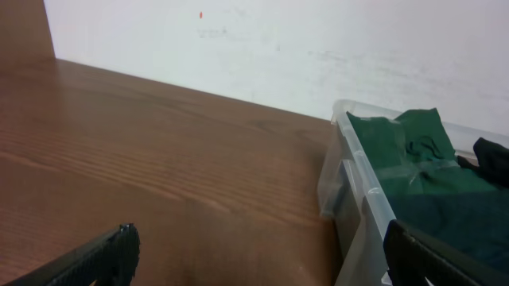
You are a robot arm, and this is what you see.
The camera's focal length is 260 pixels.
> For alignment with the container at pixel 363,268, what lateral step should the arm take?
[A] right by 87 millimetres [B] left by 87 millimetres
[A]
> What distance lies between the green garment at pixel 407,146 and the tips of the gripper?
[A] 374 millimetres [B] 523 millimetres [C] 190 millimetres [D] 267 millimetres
[D]
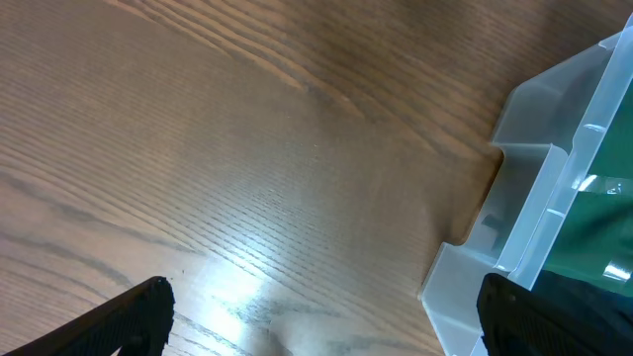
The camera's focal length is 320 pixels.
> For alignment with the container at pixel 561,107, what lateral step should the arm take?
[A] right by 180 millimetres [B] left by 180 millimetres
[A]
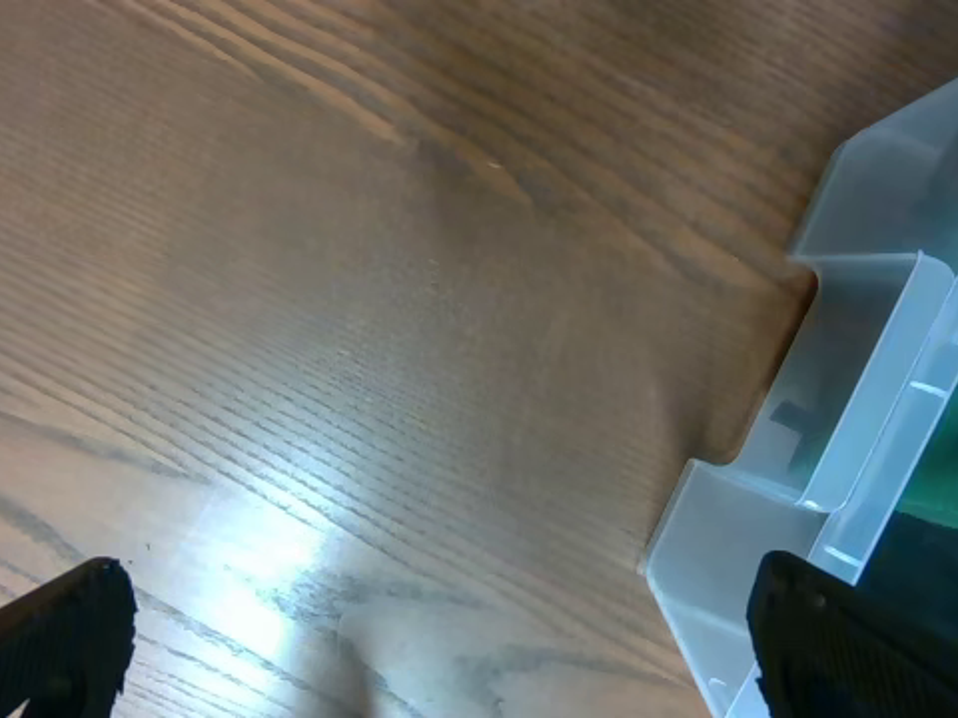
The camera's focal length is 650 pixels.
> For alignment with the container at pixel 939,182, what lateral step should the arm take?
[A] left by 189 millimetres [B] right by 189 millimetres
[B]
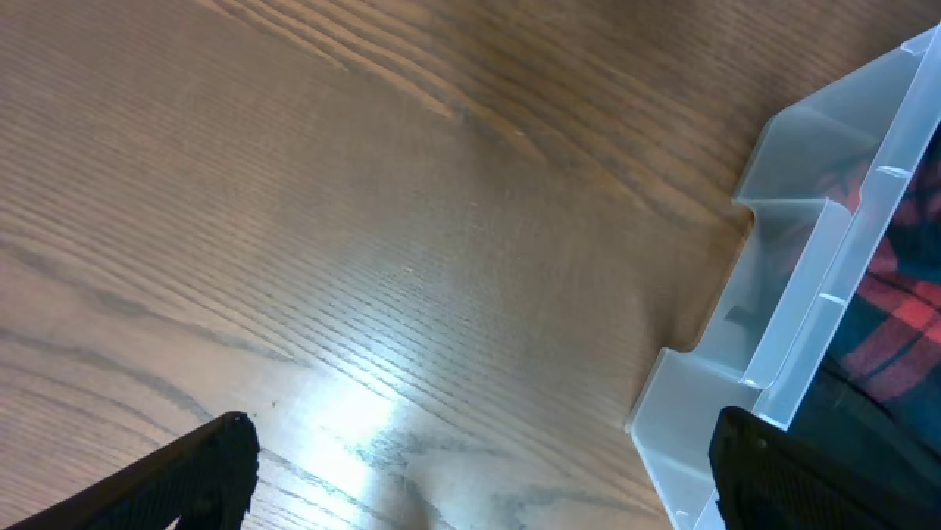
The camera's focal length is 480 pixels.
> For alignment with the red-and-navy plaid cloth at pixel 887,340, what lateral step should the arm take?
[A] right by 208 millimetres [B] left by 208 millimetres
[A]
